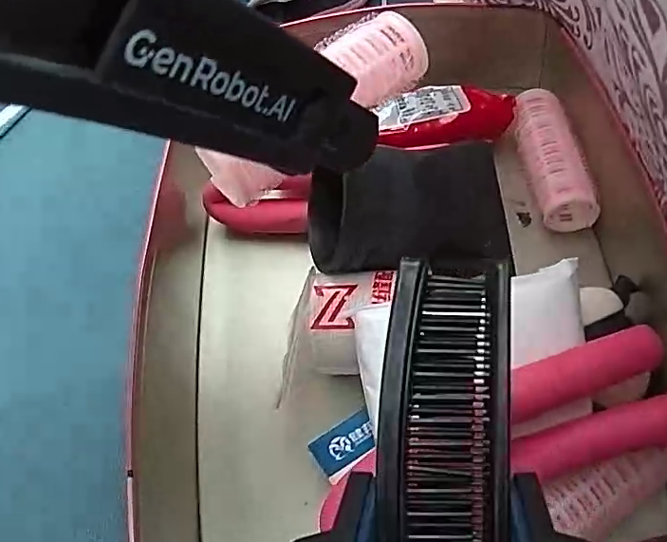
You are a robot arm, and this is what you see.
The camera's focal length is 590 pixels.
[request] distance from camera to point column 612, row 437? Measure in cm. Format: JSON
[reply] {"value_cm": 15.6}
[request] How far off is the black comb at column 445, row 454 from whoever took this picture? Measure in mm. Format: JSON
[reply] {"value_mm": 110}
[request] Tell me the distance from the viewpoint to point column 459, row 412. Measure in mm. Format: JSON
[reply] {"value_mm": 112}
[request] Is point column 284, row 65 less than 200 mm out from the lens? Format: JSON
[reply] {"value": true}
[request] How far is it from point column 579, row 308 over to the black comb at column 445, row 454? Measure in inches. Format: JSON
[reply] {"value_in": 4.0}
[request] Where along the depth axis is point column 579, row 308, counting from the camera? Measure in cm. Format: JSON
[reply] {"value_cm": 18.7}
